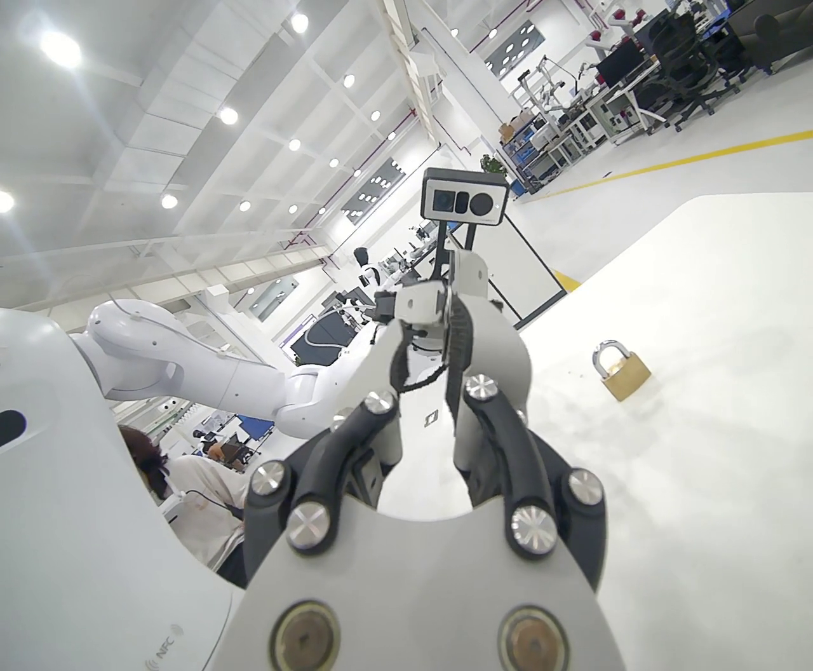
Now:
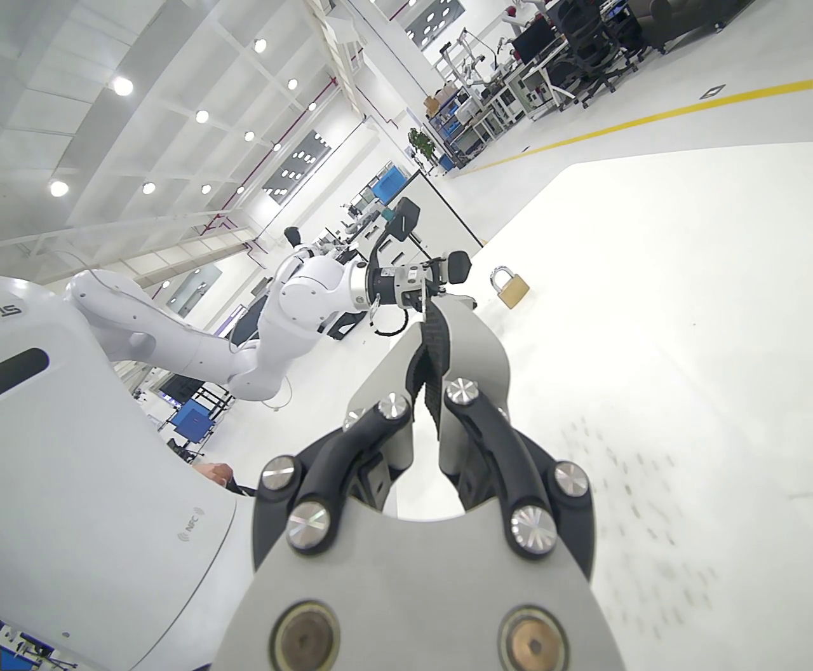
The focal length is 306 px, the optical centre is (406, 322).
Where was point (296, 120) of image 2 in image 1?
[376, 148]
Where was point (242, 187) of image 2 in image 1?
[323, 208]
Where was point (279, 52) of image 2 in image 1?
[366, 86]
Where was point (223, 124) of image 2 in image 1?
[312, 152]
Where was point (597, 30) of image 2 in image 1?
[693, 50]
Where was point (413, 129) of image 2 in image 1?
[485, 156]
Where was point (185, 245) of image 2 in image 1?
[270, 257]
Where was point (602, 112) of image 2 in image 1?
[698, 137]
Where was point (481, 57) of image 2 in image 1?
[561, 83]
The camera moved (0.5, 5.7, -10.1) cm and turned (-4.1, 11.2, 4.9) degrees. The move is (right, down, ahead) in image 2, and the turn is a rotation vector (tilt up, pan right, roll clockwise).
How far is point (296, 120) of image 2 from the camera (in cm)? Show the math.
Same point in image 1: (376, 148)
Lens distortion: small
Without the rotation = (376, 148) rotated by (4.1, -11.2, -4.9) degrees = (293, 115)
Shift in y = 115 − 120 = -5 px, too small to triangulate
Depth ≈ 562.6 cm
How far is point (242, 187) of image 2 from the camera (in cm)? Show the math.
Same point in image 1: (323, 208)
Lens distortion: small
Without the rotation = (323, 208) rotated by (4.1, -11.2, -4.9) degrees = (239, 183)
Shift in y = 183 − 187 = -4 px, too small to triangulate
Depth ≈ 563.8 cm
